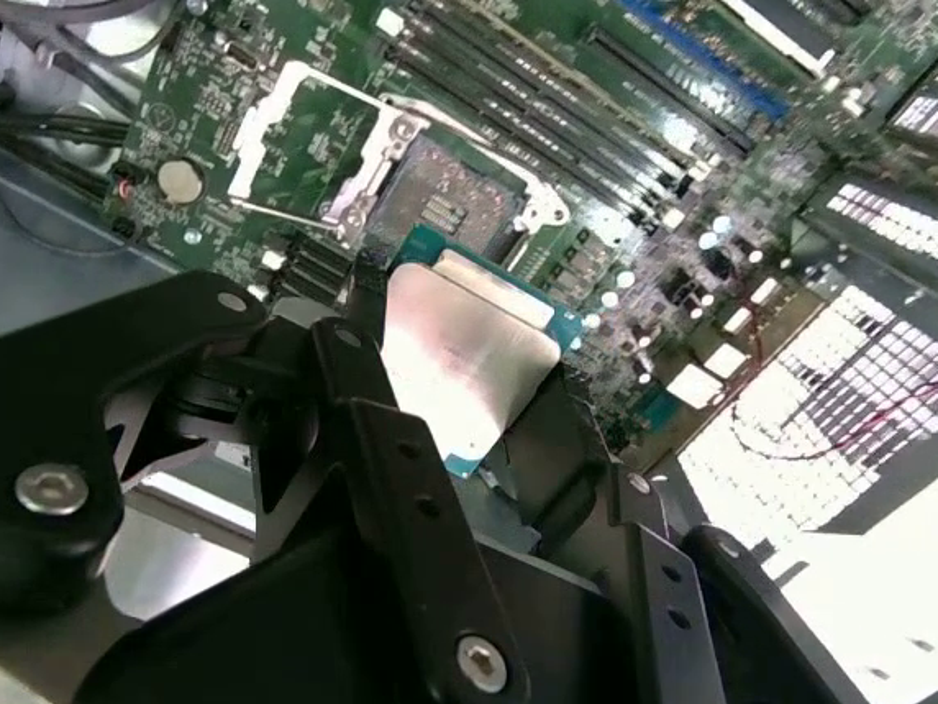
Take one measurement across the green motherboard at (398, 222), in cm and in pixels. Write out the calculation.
Real size ≈ 32.6 cm
Opposite edges: (110, 222), (791, 222)
Size in the image = 791 − 110 = 681 px
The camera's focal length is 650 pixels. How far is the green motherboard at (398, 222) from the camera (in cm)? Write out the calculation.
Distance from the camera = focal length × real size / size in the image = 650 × 32.6 / 681 = 31.1 cm
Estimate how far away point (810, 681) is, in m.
0.086
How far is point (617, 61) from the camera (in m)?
0.274
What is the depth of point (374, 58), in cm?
27.7
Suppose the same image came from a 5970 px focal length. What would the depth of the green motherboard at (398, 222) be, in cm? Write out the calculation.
Distance from the camera = focal length × real size / size in the image = 5970 × 32.6 / 681 = 285.8 cm
